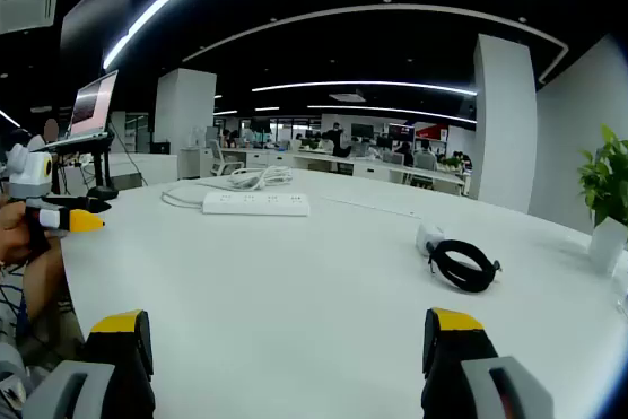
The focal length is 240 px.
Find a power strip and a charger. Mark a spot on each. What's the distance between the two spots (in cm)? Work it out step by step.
Power strip: at (255, 203), depth ≈ 44.4 cm
Charger: at (430, 241), depth ≈ 28.4 cm
Difference in the image plane ≈ 26.2 cm
Depth difference = 44.4 - 28.4 = 16.0 cm
Distance = √(difference in the image plane² + depth difference²) = √(26.2² + 16.0²) = 30.7 cm
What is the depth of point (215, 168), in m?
3.528
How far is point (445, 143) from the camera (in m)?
4.568
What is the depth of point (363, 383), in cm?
12.0
